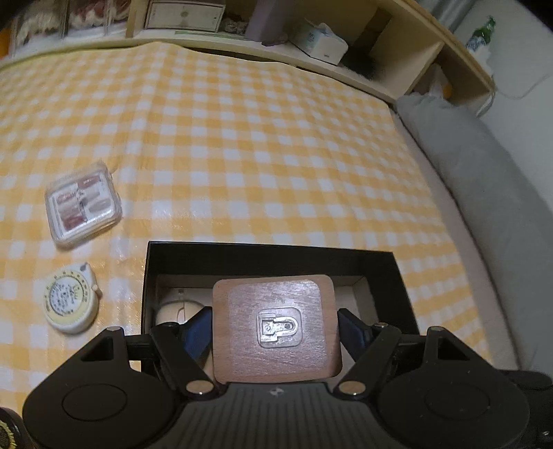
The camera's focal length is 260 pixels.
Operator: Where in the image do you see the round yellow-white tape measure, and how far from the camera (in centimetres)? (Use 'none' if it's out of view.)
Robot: <70, 302>, 15 centimetres
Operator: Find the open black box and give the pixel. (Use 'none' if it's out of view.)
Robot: <269, 252>
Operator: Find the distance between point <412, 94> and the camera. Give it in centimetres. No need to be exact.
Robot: About 55 centimetres
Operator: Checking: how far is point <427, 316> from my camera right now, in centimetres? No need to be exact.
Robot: About 28 centimetres
